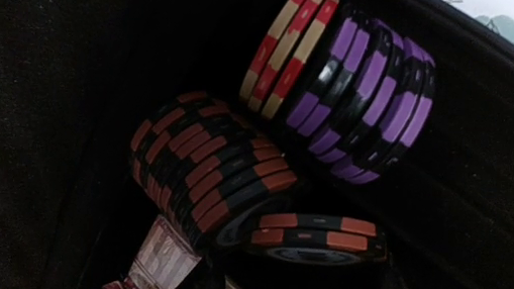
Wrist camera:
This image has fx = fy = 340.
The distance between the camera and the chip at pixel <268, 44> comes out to 0.08 m.
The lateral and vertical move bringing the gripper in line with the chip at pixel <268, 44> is 0.01 m left and 0.06 m up.
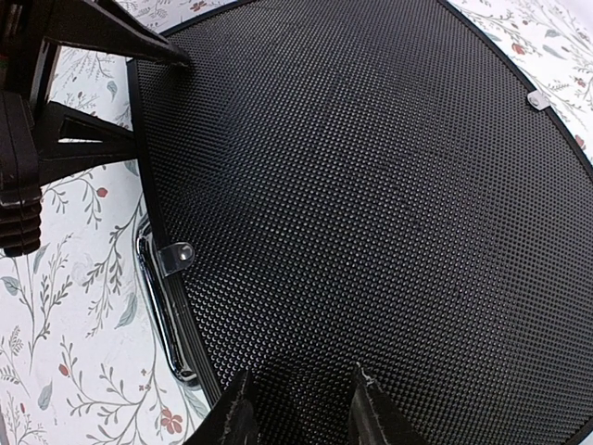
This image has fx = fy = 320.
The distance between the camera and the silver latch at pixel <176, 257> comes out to 0.11 m.
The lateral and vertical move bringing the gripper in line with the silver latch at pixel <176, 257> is 0.05 m left and 0.03 m up.
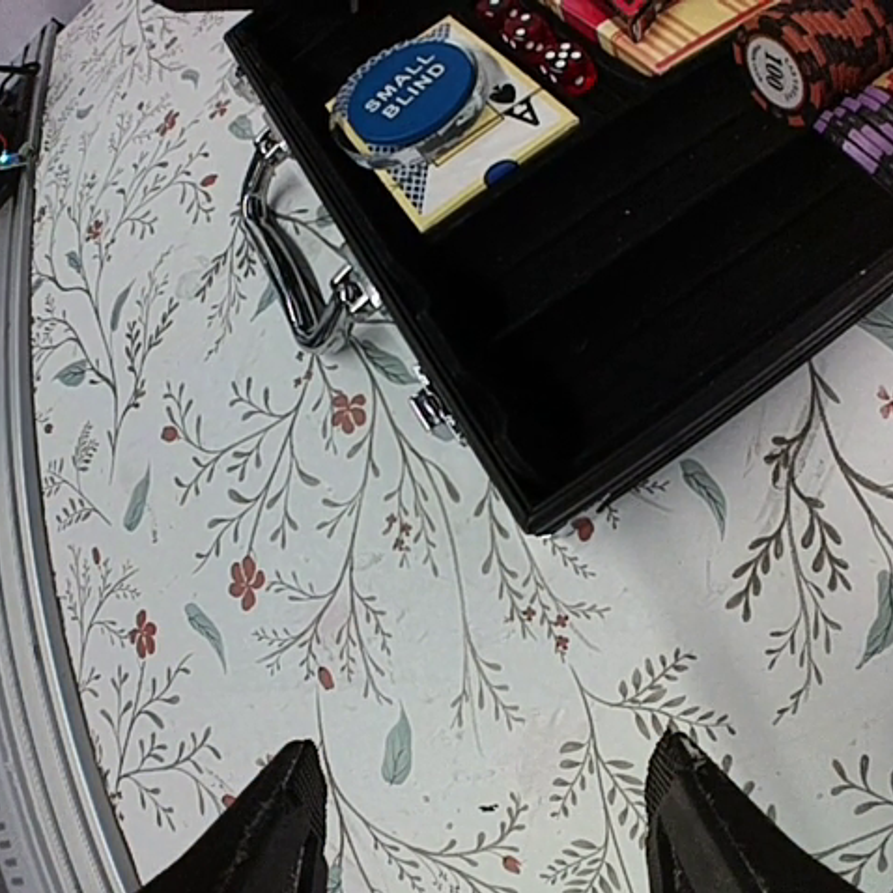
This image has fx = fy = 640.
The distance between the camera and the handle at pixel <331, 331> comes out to 0.21 m.
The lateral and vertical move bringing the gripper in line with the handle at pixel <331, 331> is 0.05 m left and 0.03 m up.
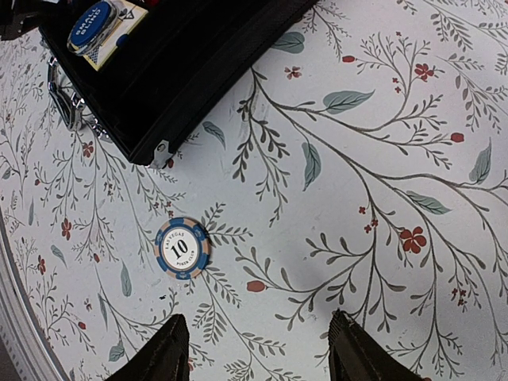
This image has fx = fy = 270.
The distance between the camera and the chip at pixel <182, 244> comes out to 0.16 m.
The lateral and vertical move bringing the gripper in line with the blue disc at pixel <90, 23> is 0.15 m left and 0.14 m up.
